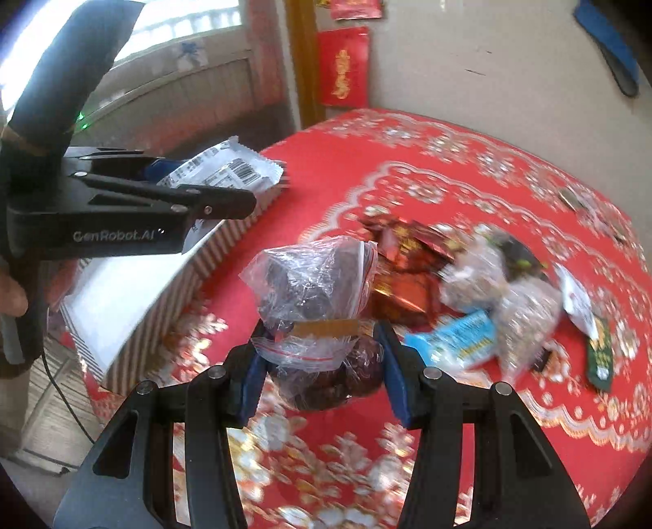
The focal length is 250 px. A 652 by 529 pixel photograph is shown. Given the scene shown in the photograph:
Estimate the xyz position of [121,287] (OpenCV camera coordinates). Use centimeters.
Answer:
(-25.3, 2.7, 23.9)

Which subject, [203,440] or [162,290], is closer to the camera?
[203,440]

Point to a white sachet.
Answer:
(575, 296)

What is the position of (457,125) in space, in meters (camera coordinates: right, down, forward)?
(0.334, -0.349, 0.486)

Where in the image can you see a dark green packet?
(599, 358)

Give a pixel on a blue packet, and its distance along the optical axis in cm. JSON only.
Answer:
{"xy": [456, 337], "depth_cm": 15.3}

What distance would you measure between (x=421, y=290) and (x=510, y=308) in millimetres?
71

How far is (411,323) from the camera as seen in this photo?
0.177m

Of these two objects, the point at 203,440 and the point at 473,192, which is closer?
the point at 203,440

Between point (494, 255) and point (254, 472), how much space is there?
0.243m

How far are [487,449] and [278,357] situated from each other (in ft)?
0.254

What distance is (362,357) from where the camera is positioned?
0.090 meters

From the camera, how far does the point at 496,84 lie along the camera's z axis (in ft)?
1.165

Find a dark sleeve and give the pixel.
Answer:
(69, 68)

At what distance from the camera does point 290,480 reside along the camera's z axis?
0.118m

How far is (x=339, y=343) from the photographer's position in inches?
3.33

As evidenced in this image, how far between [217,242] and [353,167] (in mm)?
230

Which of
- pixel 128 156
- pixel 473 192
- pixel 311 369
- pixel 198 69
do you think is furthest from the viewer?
pixel 198 69

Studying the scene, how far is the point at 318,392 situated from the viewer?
3.57 inches

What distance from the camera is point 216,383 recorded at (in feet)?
0.227

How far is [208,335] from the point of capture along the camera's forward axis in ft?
0.640
